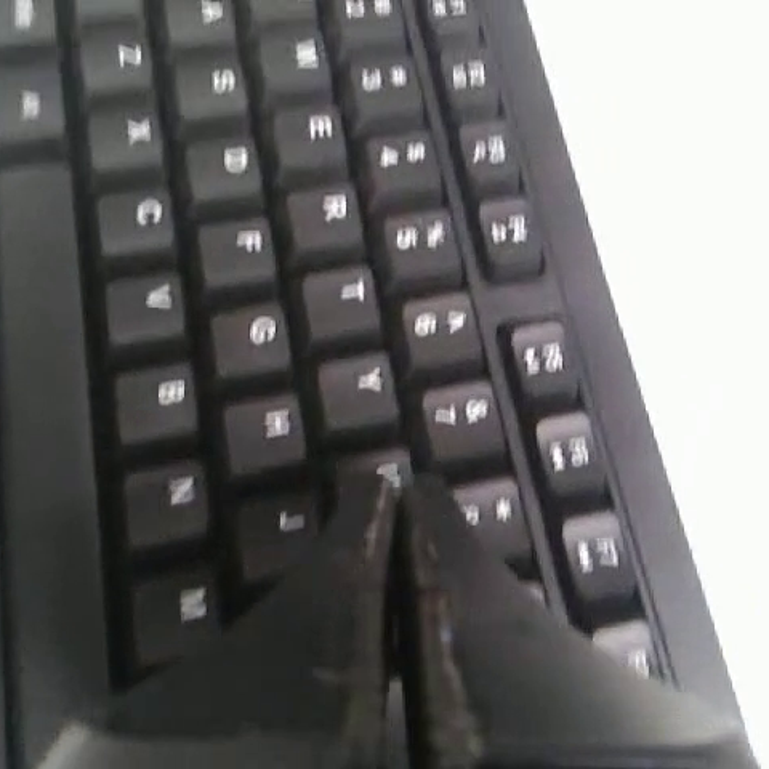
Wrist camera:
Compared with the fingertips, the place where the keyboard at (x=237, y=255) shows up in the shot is higher.
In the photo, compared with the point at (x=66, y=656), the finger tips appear higher.
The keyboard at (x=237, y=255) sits 8 centimetres from the gripper's fingertips.
